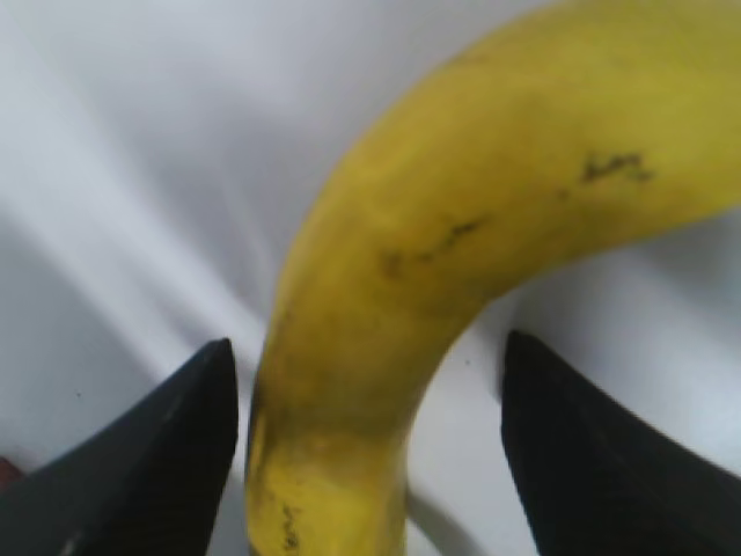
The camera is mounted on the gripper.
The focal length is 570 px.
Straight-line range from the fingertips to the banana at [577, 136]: 6.7 centimeters.
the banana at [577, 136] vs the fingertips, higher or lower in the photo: Higher.
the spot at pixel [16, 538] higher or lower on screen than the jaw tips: Lower.
